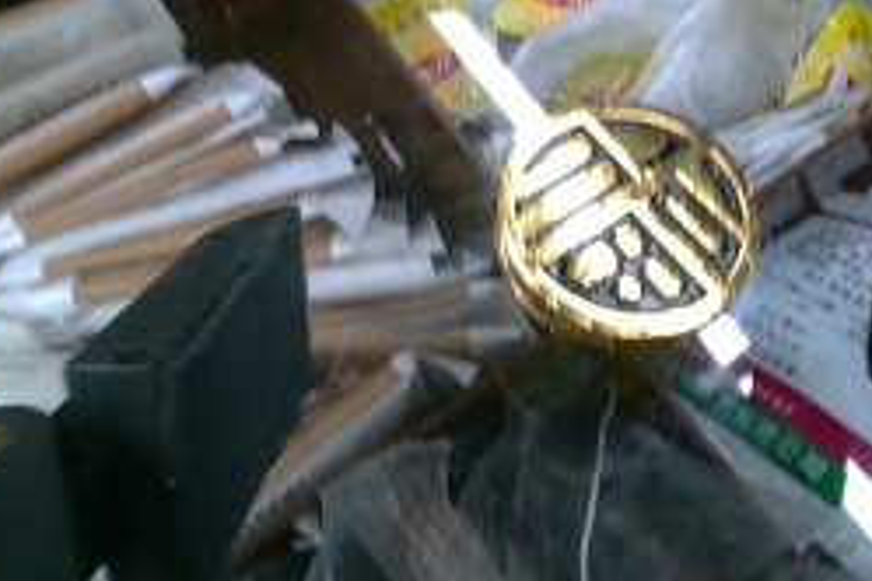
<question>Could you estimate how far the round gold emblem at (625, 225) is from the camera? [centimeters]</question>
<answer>9.4 cm</answer>
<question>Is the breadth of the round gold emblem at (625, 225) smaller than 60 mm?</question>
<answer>Yep</answer>
